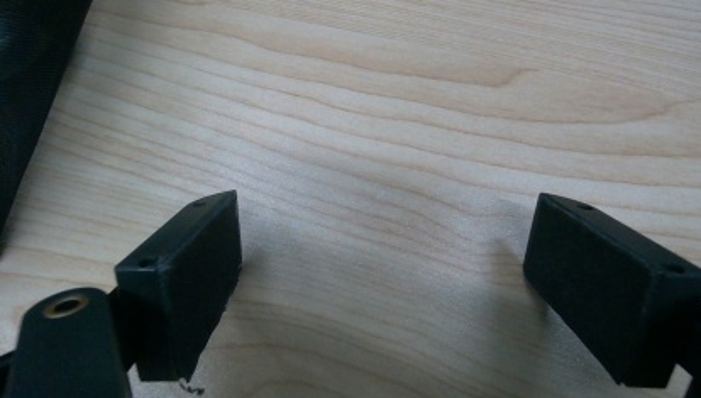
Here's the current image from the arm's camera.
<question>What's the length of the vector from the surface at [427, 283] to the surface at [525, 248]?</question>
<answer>0.031 m</answer>
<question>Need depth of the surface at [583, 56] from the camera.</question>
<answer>0.141 m</answer>
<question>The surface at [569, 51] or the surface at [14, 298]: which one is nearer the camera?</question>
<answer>the surface at [14, 298]</answer>
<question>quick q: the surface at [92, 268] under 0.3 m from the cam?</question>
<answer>yep</answer>
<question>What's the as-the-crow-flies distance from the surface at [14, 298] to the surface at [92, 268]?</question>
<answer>0.020 m</answer>
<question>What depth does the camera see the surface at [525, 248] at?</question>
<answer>0.107 m</answer>
